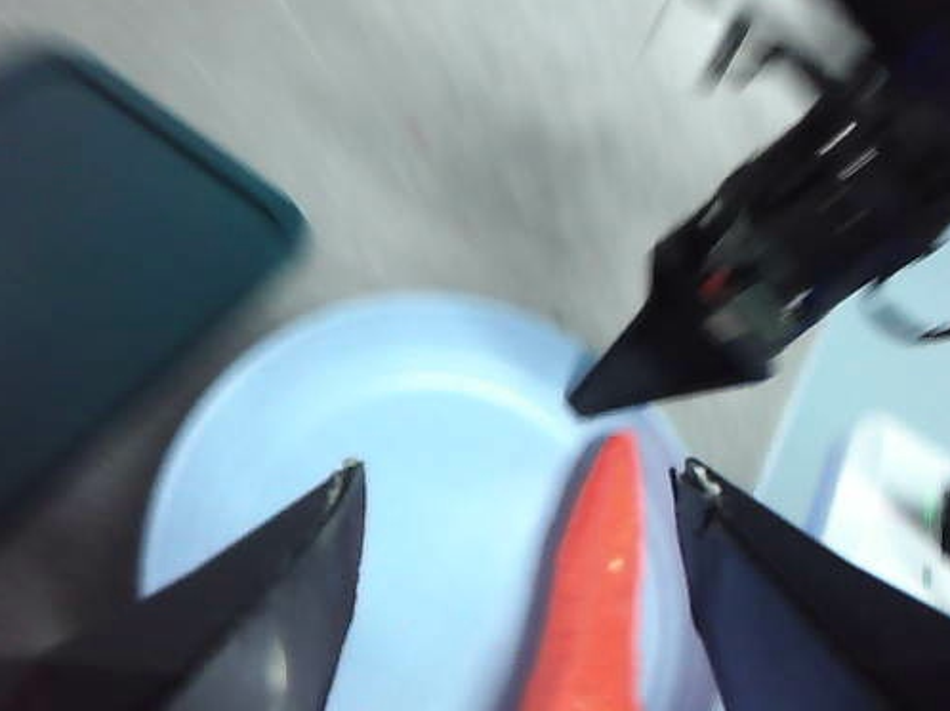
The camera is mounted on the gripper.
Find the distance between the dark teal tray located at (52, 275) and the camera. Roughly is fine. Roughly 353 mm
left or right of the gripper, the carrot located at (594, 620)? Right
Does the TCP fall short of the carrot located at (594, 620) after 62 mm along its heading? Yes
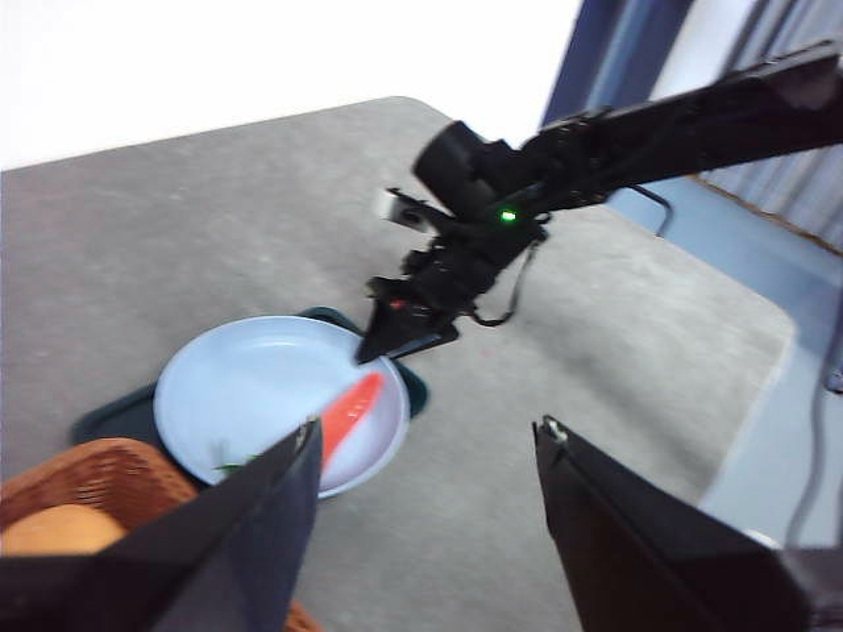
Find the distance between the yellow-brown potato located at (59, 531) and the camera. Roughly is fine. Roughly 342 mm
left or right of the gripper, the red-orange carrot located at (349, 407)? Left
Does the TCP fall short of the brown wicker basket located at (92, 475) after 300 mm along its heading? No
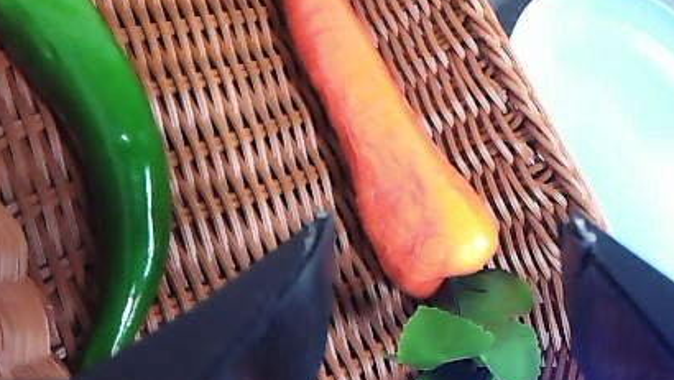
Find the distance between the brown wicker basket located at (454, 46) and the camera. Roughly is fine. Roughly 289 mm
left or right of the gripper, the long green pepper? Left
Does the TCP fall short of the carrot after 70 mm along its heading? Yes
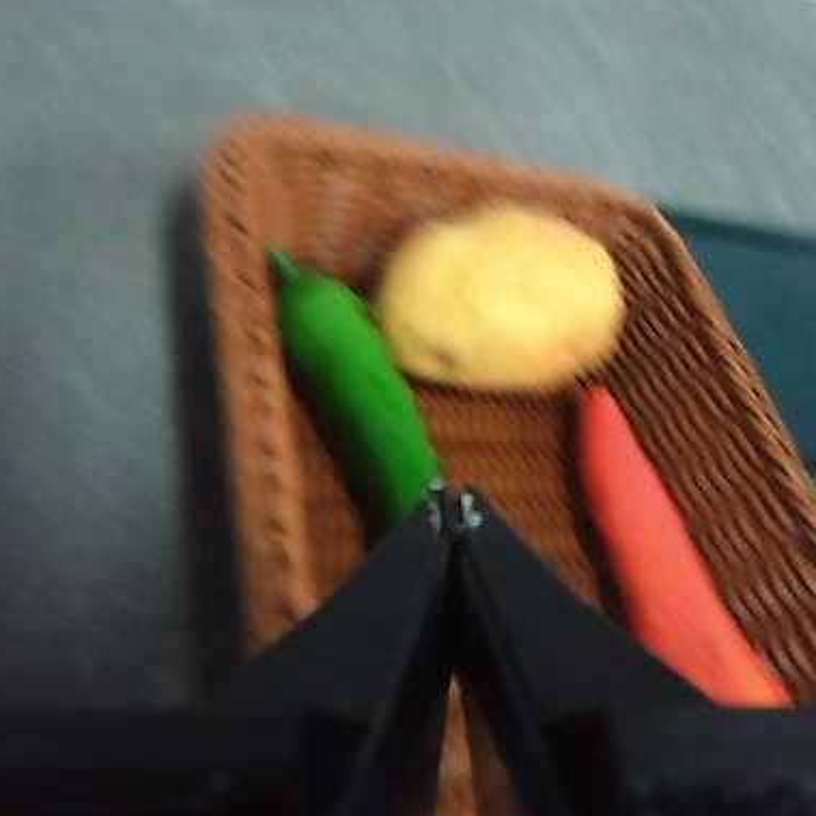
Find the distance between the long green pepper-like vegetable and the camera. Roughly is fine. Roughly 301 mm
left or right of the gripper, the rounded yellow-brown potato? Right
Does the TCP fall short of the rounded yellow-brown potato after 300 mm along its heading? No
